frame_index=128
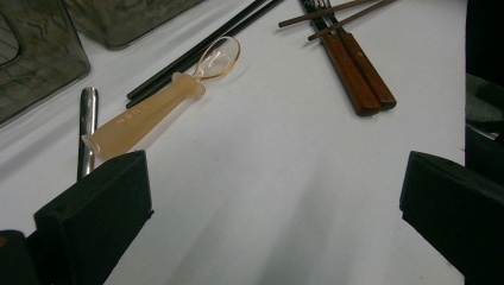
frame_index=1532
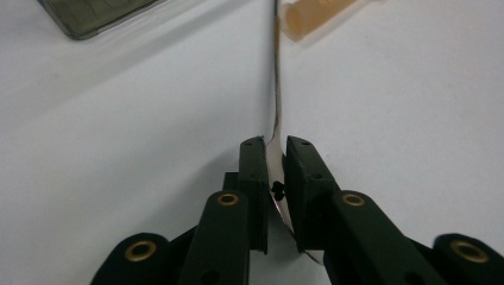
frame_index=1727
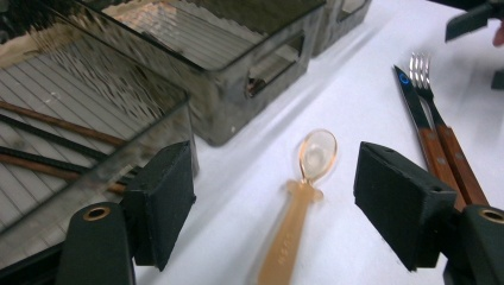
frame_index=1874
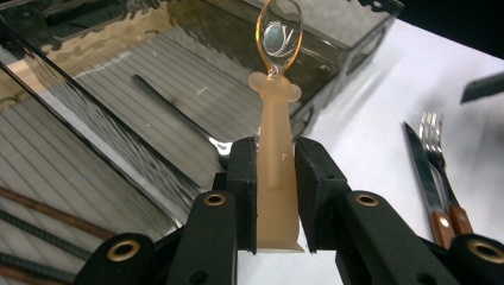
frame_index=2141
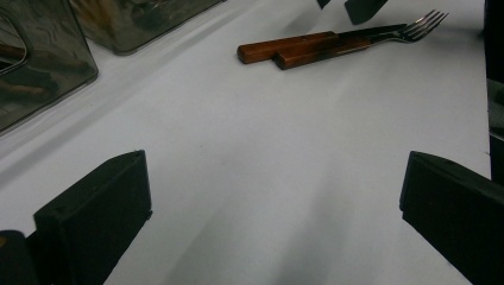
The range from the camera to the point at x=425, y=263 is 12.8 centimeters.
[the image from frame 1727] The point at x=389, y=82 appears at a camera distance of 28.9 centimeters.
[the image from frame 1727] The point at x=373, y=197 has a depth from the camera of 8.7 centimeters.
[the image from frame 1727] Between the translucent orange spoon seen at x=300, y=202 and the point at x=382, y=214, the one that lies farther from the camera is the translucent orange spoon seen at x=300, y=202.
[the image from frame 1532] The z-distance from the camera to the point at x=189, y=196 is 11.6 centimeters.
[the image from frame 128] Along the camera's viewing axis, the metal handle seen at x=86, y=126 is 15.8 centimeters out.
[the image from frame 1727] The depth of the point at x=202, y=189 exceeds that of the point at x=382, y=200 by 11.0 centimeters.
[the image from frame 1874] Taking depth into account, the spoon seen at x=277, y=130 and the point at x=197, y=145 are 15.7 centimeters apart.
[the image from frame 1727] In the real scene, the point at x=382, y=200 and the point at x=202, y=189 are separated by 13.7 centimeters, point to point.
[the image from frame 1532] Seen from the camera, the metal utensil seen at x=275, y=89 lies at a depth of 14.0 centimeters.
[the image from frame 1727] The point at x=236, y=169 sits 20.6 centimeters from the camera.
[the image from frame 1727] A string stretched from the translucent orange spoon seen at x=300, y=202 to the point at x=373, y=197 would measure 9.6 centimeters.
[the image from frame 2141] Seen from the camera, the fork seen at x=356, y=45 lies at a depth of 23.5 centimeters.
